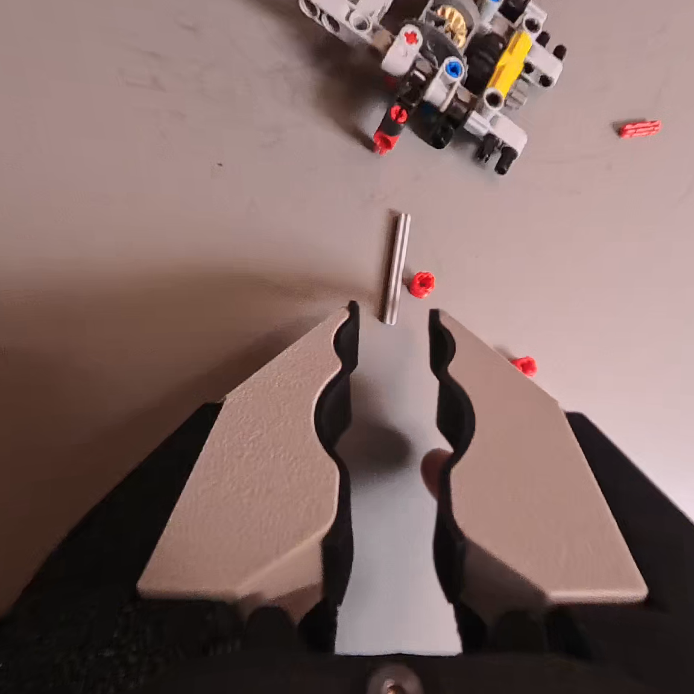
The range from the camera to the surface at (468, 659) is 50 millimeters.
The range from the camera to the surface at (577, 607) is 58 millimeters.
The range from the camera to the surface at (337, 570) is 74 millimeters.
The range from the camera to the surface at (268, 481) is 80 millimeters.
The range from the camera to the surface at (497, 64) is 162 millimeters.
The range from the camera to the surface at (289, 481) is 80 millimeters.
In this image, the depth of the surface at (497, 478) is roughly 76 millimeters.
The direct distance between the surface at (497, 478) and the surface at (337, 570) works out to 29 millimeters.
